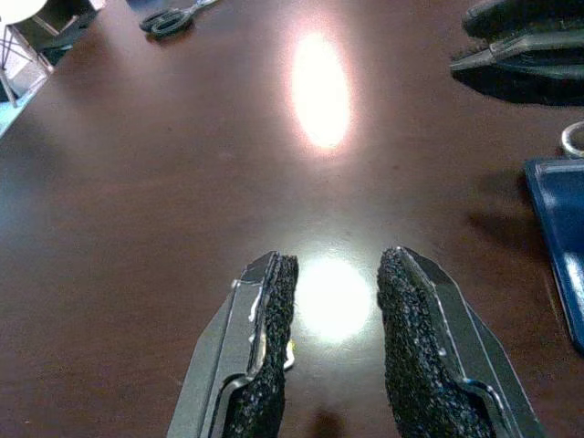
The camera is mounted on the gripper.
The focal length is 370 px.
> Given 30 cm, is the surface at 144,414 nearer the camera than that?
yes
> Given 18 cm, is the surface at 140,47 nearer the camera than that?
no
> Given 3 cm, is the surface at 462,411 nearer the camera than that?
no
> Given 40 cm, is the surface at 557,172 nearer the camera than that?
yes
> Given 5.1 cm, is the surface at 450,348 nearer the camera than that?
no
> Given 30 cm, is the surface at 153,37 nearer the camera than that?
no
